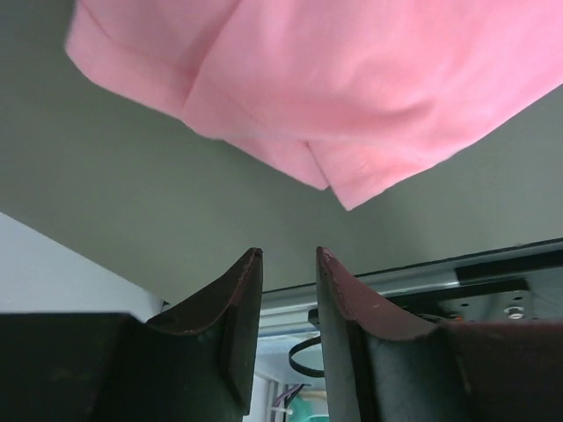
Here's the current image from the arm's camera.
- the spot at column 254, row 308 depth estimate: 112 mm
- depth excess of the spot at column 210, row 87 over the spot at column 240, row 351: 60 mm
- the spot at column 181, row 279 depth: 330 mm
- the spot at column 177, row 175 depth from viewpoint: 212 mm
